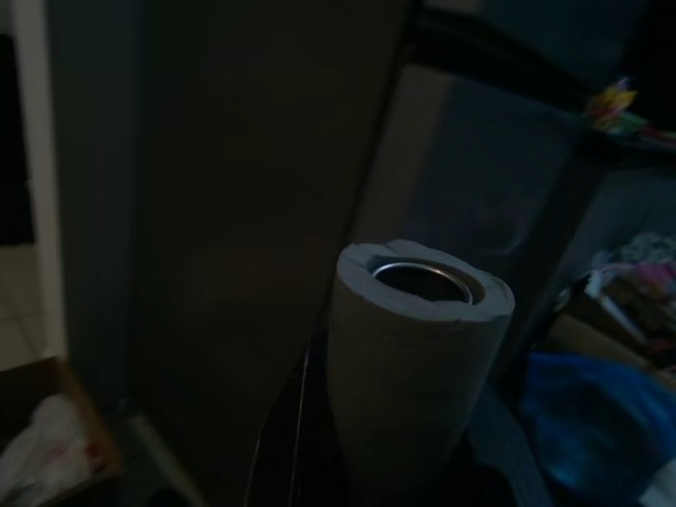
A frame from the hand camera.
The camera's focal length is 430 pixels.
### In this picture, how far from the camera is point (493, 35)?
About 355 millimetres

### Need depth of point (149, 435) from the camera.
About 887 millimetres

### I need to know: is point (405, 76) nearer the camera than point (94, 471) is?
Yes

### From this vantage point, how far off is point (455, 95)?
About 338 millimetres

